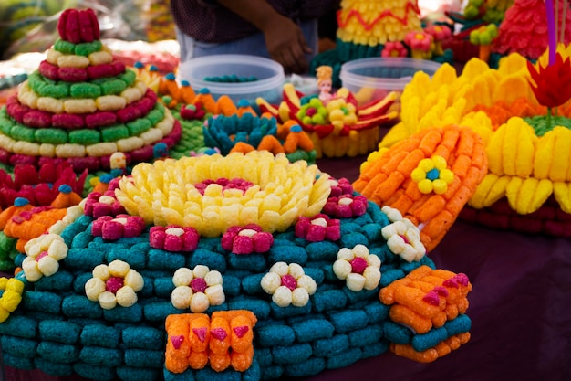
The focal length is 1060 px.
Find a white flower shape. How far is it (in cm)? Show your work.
Pixel: (114, 285)
Edge pixels: (85, 289), (143, 280)
Size in pixels = sqrt((143 - 85)**2 + (289 - 280)**2) = 59 px
Real size ~ 6.3 cm
Depth = focal length * real size / size in pixels = 1060 * 6.3 / 59 = 113.2 cm
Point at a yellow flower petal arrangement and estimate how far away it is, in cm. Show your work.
Pixel: (220, 202)
Edge pixels: (116, 193), (329, 191)
Size in pixels = sqrt((329 - 116)**2 + (193 - 191)**2) = 213 px
Real size ~ 24.8 cm
Depth = focal length * real size / size in pixels = 1060 * 24.8 / 213 = 123.4 cm
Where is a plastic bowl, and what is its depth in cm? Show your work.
Pixel: (239, 69)
Edge pixels: (179, 69), (284, 82)
Size in pixels = sqrt((284 - 179)**2 + (82 - 69)**2) = 106 px
Real size ~ 20.5 cm
Depth = focal length * real size / size in pixels = 1060 * 20.5 / 106 = 205.0 cm
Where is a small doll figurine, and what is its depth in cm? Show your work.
Pixel: (325, 83)
Edge pixels: (323, 66), (326, 103)
Size in pixels = sqrt((326 - 323)**2 + (103 - 66)**2) = 37 px
Real size ~ 6.5 cm
Depth = focal length * real size / size in pixels = 1060 * 6.5 / 37 = 186.2 cm
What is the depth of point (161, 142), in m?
1.551
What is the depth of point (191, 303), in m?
1.131
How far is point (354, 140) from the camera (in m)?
1.737
